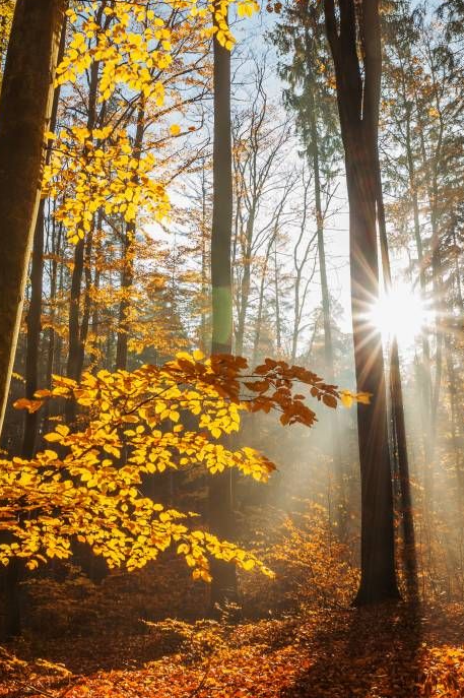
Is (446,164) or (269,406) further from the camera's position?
(446,164)

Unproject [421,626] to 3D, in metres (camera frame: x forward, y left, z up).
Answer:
(7.23, -2.34, -3.41)

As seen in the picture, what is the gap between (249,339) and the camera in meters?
34.1

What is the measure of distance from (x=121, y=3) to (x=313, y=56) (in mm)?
11170

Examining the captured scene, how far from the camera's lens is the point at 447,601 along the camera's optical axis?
29.4ft

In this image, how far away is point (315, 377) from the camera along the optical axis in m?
2.53

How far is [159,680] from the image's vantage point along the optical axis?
6.55 m

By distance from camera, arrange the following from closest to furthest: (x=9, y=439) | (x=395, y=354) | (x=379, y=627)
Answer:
(x=379, y=627), (x=395, y=354), (x=9, y=439)

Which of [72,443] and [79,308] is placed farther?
[79,308]

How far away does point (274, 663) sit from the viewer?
21.0 feet

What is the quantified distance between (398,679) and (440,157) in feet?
58.4

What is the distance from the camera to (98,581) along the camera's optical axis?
1364 cm

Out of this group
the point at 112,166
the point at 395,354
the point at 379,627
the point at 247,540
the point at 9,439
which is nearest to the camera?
the point at 112,166

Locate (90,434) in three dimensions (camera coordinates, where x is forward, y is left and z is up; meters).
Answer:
(3.20, 0.81, -0.49)

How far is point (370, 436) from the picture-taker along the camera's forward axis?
27.8 feet

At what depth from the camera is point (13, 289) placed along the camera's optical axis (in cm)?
330

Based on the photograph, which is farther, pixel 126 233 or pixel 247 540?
pixel 247 540

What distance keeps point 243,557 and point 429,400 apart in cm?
2142

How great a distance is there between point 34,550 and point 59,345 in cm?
2138

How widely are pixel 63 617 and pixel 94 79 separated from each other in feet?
38.7

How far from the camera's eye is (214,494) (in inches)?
364

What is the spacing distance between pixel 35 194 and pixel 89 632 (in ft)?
33.5

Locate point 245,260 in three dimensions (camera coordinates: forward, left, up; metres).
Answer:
(20.16, -0.46, 3.24)
